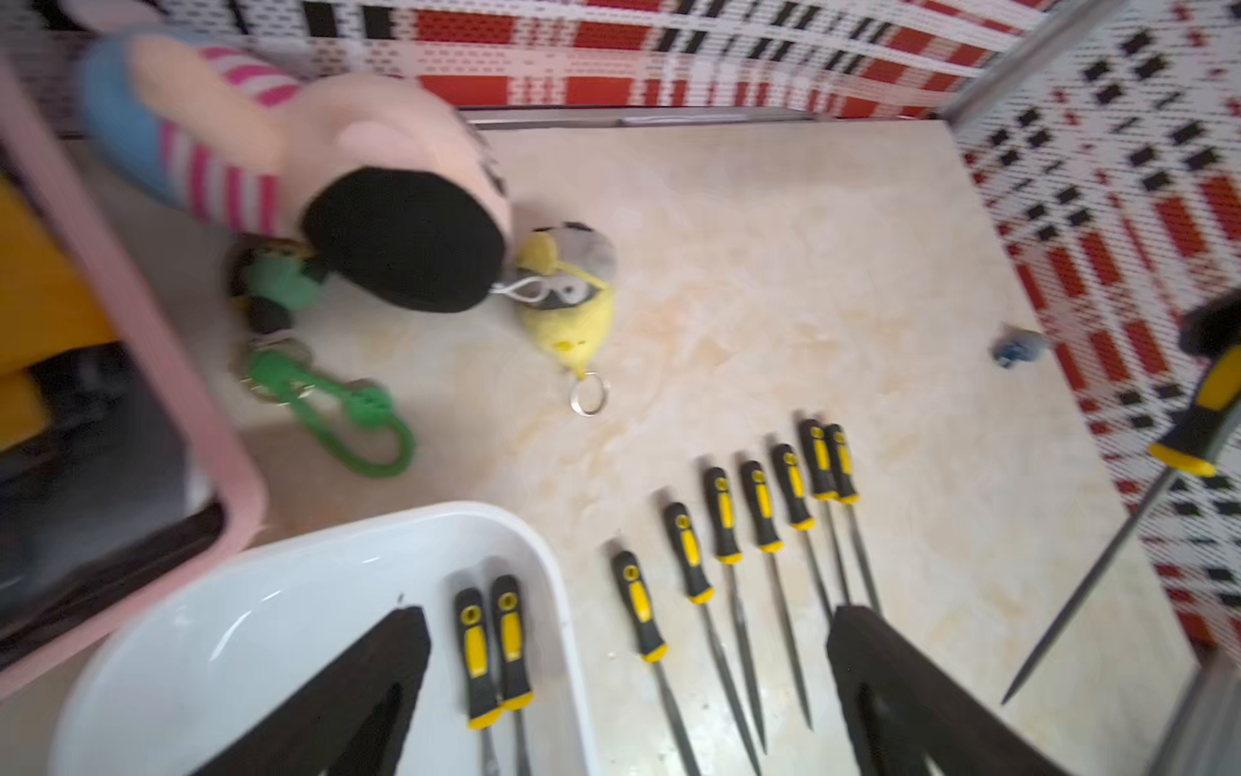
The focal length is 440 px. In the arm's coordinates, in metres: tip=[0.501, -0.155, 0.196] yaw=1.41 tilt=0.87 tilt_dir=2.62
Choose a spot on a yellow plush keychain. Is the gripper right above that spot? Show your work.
Yellow plush keychain: pixel (562, 292)
Where the gripper would land: (512, 577)
Offset right in the picture ≈ 0.012 m
Offset up in the picture ≈ 0.147 m
Picture right, in the arm's axes = (cos(yaw), sin(yaw)) = (cos(1.41), sin(1.41)) = (0.160, 0.987)
Picture up, in the arm's axes = (-sin(yaw), cos(yaw)) = (-0.987, 0.160)
Move = offset right × picture right + offset up × picture up = 0.012 × (0.160, 0.987) + 0.147 × (-0.987, 0.160) = (-0.143, 0.035) m
New position = tip + move = (0.501, -0.155) + (-0.143, 0.035) = (0.358, -0.120) m
Distance to move = √((-0.143)² + 0.035²) = 0.147 m
Lined up (within 0.02 m)? 0.147 ≥ 0.02, so no
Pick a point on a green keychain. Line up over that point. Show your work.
Green keychain: pixel (278, 376)
Where the gripper would land: (512, 577)
Offset right in the picture ≈ -0.126 m
Offset up in the picture ≈ 0.094 m
Picture right, in the arm's axes = (cos(yaw), sin(yaw)) = (cos(1.41), sin(1.41)) = (0.160, 0.987)
Picture up, in the arm's axes = (-sin(yaw), cos(yaw)) = (-0.987, 0.160)
Move = offset right × picture right + offset up × picture up = -0.126 × (0.160, 0.987) + 0.094 × (-0.987, 0.160) = (-0.113, -0.109) m
New position = tip + move = (0.501, -0.155) + (-0.113, -0.109) = (0.388, -0.264) m
Distance to move = √((-0.113)² + (-0.109)²) = 0.157 m
Lined up before moving (within 0.02 m)? 0.157 ≥ 0.02, so no
